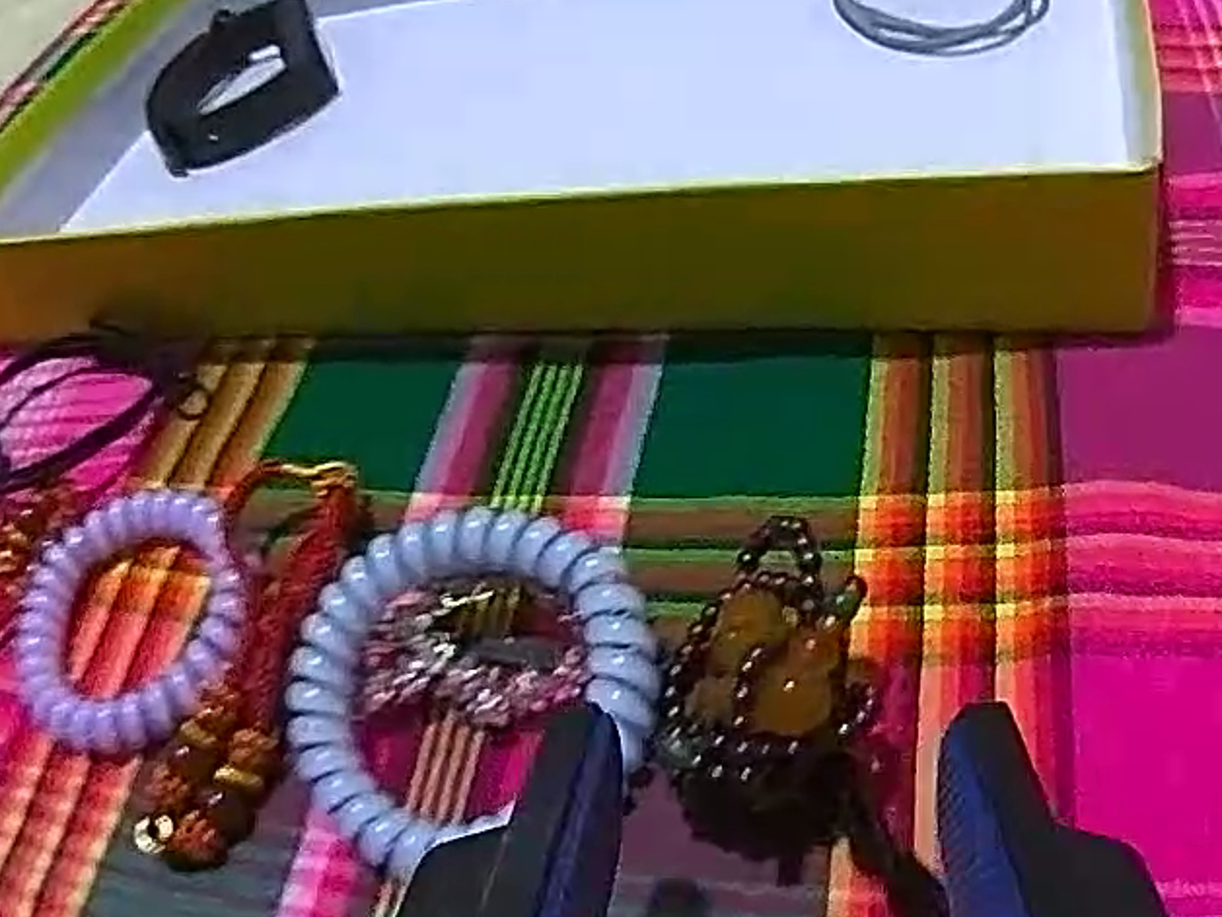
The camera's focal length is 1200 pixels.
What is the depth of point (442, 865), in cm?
9.3
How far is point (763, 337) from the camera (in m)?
0.21
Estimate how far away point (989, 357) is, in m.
0.20
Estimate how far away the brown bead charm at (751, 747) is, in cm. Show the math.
True size ≈ 2.6 cm
Endpoints: (662, 770), (872, 718)
Size in the image = √((872 - 662)² + (770 - 718)²) = 216 px
Distance = focal length · true size / size in the image = 1200 · 2.6 / 216 = 14.4 cm
